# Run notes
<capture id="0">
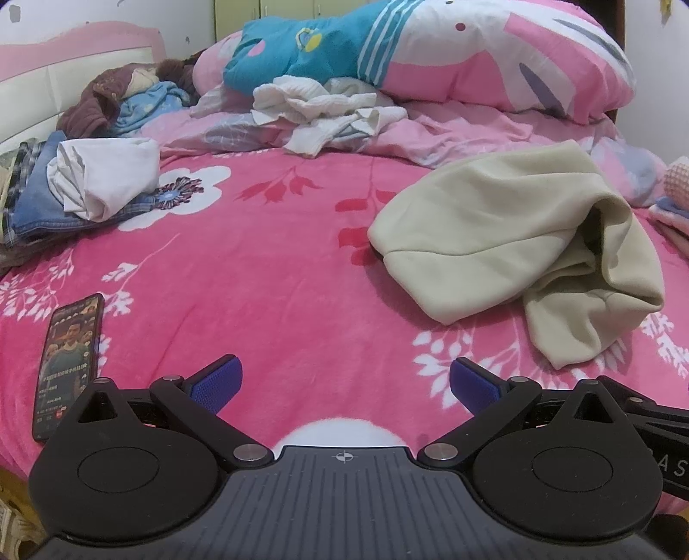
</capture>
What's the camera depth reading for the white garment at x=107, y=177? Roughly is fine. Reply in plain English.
The white garment at x=107, y=177 sits about 36 cm away.

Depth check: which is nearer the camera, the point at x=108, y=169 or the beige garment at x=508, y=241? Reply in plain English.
The beige garment at x=508, y=241 is closer.

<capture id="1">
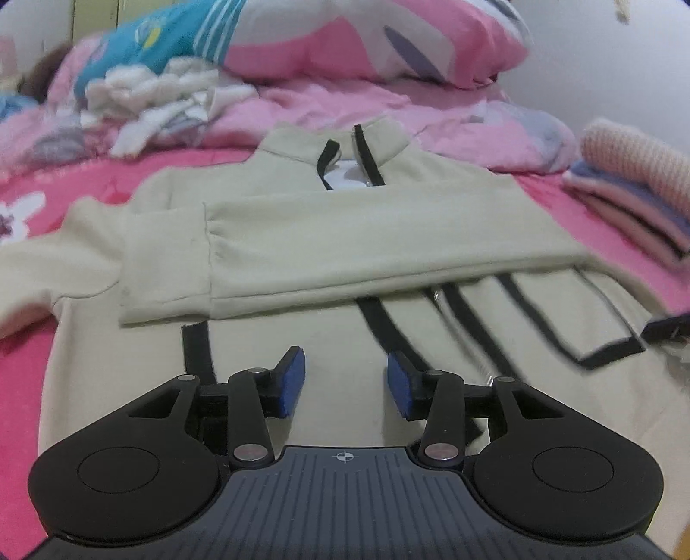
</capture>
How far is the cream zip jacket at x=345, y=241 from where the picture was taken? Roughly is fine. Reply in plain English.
Depth: 24 cm.

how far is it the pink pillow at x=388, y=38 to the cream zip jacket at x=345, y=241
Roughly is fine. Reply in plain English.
About 48 cm apart.

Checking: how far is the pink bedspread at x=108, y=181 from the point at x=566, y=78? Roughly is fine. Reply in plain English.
They're about 193 cm apart.

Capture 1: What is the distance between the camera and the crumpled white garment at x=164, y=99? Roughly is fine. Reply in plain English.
Roughly 41 cm.

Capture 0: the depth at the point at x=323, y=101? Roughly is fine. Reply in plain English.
About 59 cm from the camera.

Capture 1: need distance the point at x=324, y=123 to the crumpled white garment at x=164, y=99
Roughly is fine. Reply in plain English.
It comes to 28 cm.

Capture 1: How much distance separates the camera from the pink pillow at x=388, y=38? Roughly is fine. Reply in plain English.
Close to 47 cm.

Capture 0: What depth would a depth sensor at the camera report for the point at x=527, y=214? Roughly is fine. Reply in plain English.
Maybe 26 cm.

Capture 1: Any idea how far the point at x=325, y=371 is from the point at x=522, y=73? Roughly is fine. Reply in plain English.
About 210 cm apart.

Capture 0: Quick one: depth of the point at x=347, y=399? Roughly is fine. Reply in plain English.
20 cm or so.

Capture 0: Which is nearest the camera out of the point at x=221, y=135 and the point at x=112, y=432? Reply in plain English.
I'd say the point at x=112, y=432.

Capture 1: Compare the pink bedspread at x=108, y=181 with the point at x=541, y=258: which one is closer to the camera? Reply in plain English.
The point at x=541, y=258, by the look of it.

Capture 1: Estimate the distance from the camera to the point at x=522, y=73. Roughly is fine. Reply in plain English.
Estimated at 143 cm.

